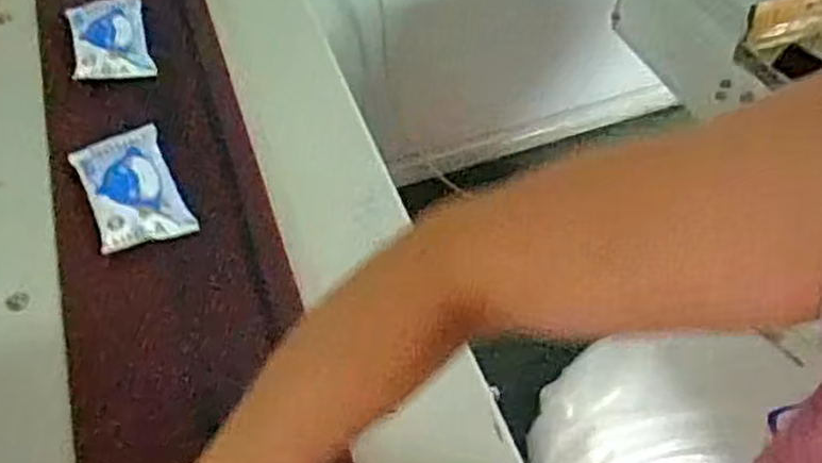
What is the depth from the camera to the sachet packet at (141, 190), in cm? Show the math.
Edge pixels: (113, 135), (151, 242)
Real span parallel to the image plane ≈ 10.6 cm
Span in the image = √((151 − 113)² + (242 − 135)²) = 114 px
Focal length ≈ 820 px
Depth = focal length × real span ÷ span in the image = 820 × 10.6 ÷ 114 = 76.2 cm
